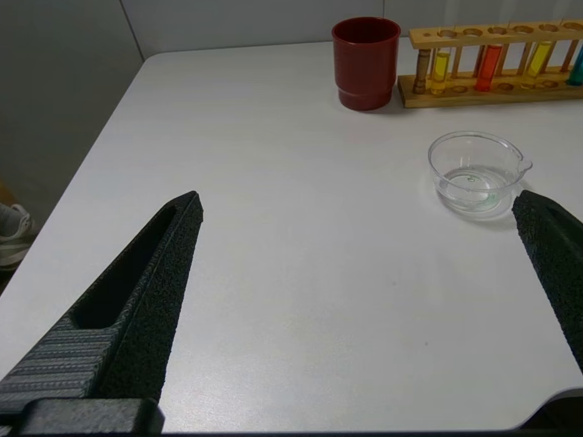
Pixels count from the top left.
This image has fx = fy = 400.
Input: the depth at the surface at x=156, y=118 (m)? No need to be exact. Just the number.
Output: 0.54
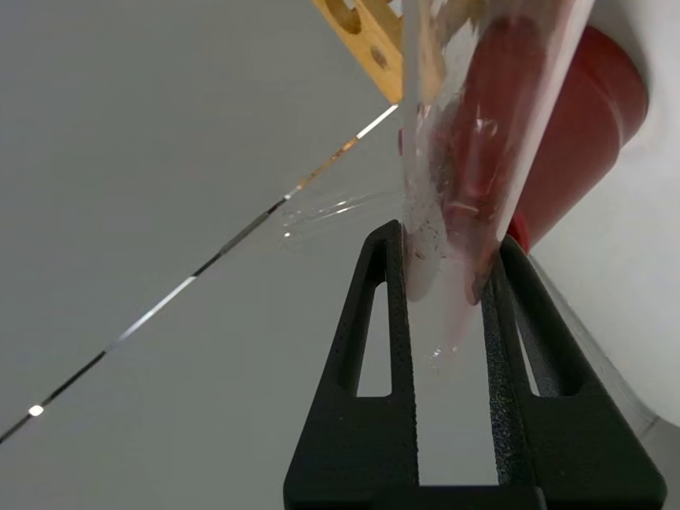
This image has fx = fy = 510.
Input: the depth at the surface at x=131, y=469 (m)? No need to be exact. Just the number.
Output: 0.42
